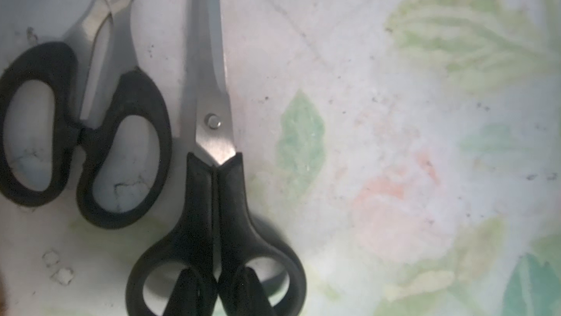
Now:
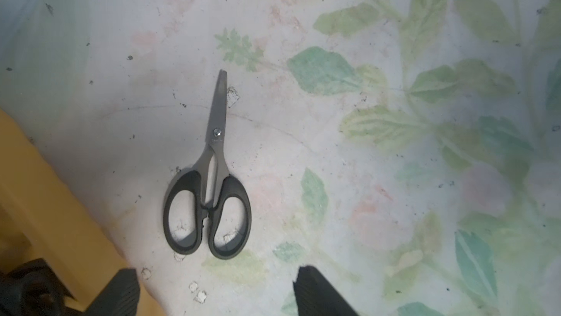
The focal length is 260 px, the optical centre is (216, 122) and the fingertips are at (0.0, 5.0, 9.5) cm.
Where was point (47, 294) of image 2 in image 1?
out of view
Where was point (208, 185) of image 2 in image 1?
[91, 81]
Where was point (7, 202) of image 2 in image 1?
out of view
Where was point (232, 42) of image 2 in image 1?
out of view
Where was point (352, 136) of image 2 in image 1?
[408, 47]
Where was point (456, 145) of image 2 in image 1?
out of view
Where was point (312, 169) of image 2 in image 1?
[311, 96]
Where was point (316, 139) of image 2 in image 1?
[335, 36]
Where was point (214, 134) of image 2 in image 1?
out of view
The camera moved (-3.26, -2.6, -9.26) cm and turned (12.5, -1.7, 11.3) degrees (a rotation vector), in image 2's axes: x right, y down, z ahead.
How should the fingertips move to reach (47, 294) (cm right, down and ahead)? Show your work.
In image 1: out of view, so can't triangulate
Depth by eye: about 16.2 cm
Right of the camera: about -10.5 cm
Down from the camera: about 10.0 cm
Offset = (right, down, depth) - fingertips = (-10.5, 10.0, 16.2) - (0.0, 5.0, 9.5) = (-10.5, 5.0, 6.7) cm
Between the fingers? no
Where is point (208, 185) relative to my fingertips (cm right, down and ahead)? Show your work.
In image 1: (91, 81)
Lens distortion: small
Corrected for the turn = (91, 81) rotated by (-12.5, 1.7, -11.3) degrees = (100, 162)
Shift in x = 100 - 208 = -108 px
Pixels from centre = 100 - 216 = -116 px
Depth = (focal length * move right - pixels from centre * move ahead) / shift = (260 * (-3.26) - (-116) * (-9.26)) / (-108) = (-847.6 - 1074.16) / (-108) = -1921.76 / (-108) = 17.8 cm
Right of the camera: about -0.6 cm
Down from the camera: about 4.0 cm
Offset = (right, down, depth) - fingertips = (-0.6, 4.0, 17.8) - (0.0, 5.0, 9.5) = (-0.6, -1.0, 8.3) cm
Between the fingers? no
